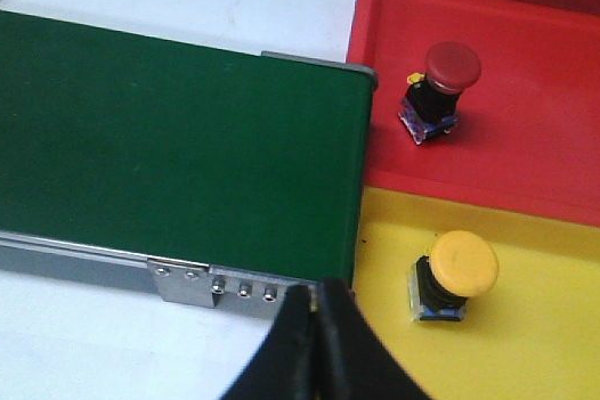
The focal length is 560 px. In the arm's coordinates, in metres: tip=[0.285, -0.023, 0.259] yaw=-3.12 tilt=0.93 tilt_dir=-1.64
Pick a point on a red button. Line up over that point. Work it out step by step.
Red button: pixel (453, 62)
Where the gripper would land: below the image
Gap right in the image ≈ 0.107 m
Gap up in the image ≈ 0.227 m
Image right, in the arm's axes = (cos(yaw), sin(yaw)) = (cos(-3.12), sin(-3.12)) = (-1.000, -0.022)
Image up, in the arm's axes = (-sin(yaw), cos(yaw)) = (0.022, -1.000)
Move = gap right · image right + gap up · image up = 0.107 · (-1.000, -0.022) + 0.227 · (0.022, -1.000) = (-0.102, -0.229) m
Goal = tip + move = (0.285, -0.023) + (-0.102, -0.229) = (0.183, -0.252) m
Length of the move = √((-0.102)² + (-0.229)²) = 0.251 m
Lined up before the move (within 0.02 m)? 0.251 ≥ 0.02, so no
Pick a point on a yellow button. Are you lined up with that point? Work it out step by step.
Yellow button: pixel (463, 261)
Where the gripper would land: below the image
Gap right in the image ≈ 0.097 m
Gap up in the image ≈ 0.090 m
Image right, in the arm's axes = (cos(yaw), sin(yaw)) = (cos(-3.12), sin(-3.12)) = (-1.000, -0.022)
Image up, in the arm's axes = (-sin(yaw), cos(yaw)) = (0.022, -1.000)
Move = gap right · image right + gap up · image up = 0.097 · (-1.000, -0.022) + 0.090 · (0.022, -1.000) = (-0.095, -0.092) m
Goal = tip + move = (0.285, -0.023) + (-0.095, -0.092) = (0.190, -0.115) m
Length of the move = √((-0.095)² + (-0.092)²) = 0.132 m
Lined up (within 0.02 m)? 0.132 ≥ 0.02, so no
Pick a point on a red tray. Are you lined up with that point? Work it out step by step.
Red tray: pixel (567, 135)
Where the gripper would land: below the image
Gap right in the image ≈ 0.222 m
Gap up in the image ≈ 0.228 m
Image right, in the arm's axes = (cos(yaw), sin(yaw)) = (cos(-3.12), sin(-3.12)) = (-1.000, -0.022)
Image up, in the arm's axes = (-sin(yaw), cos(yaw)) = (0.022, -1.000)
Move = gap right · image right + gap up · image up = 0.222 · (-1.000, -0.022) + 0.228 · (0.022, -1.000) = (-0.217, -0.233) m
Goal = tip + move = (0.285, -0.023) + (-0.217, -0.233) = (0.068, -0.256) m
Length of the move = √((-0.217)² + (-0.233)²) = 0.318 m
Lined up (within 0.02 m)? 0.318 ≥ 0.02, so no
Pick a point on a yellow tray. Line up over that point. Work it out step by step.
Yellow tray: pixel (559, 368)
Where the gripper would land: below the image
Gap right in the image ≈ 0.174 m
Gap up in the image ≈ 0.051 m
Image right, in the arm's axes = (cos(yaw), sin(yaw)) = (cos(-3.12), sin(-3.12)) = (-1.000, -0.022)
Image up, in the arm's axes = (-sin(yaw), cos(yaw)) = (0.022, -1.000)
Move = gap right · image right + gap up · image up = 0.174 · (-1.000, -0.022) + 0.051 · (0.022, -1.000) = (-0.173, -0.055) m
Goal = tip + move = (0.285, -0.023) + (-0.173, -0.055) = (0.112, -0.078) m
Length of the move = √((-0.173)² + (-0.055)²) = 0.182 m
Lined up before the move (within 0.02 m)? 0.182 ≥ 0.02, so no
